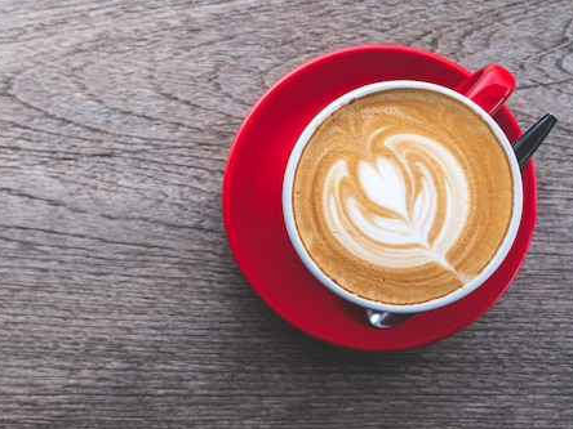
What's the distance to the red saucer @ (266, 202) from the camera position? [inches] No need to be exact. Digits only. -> 20
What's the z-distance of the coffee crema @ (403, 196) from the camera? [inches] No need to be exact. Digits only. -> 18
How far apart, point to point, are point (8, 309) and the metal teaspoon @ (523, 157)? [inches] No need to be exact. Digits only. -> 10
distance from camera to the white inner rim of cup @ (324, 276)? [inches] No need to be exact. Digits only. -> 18
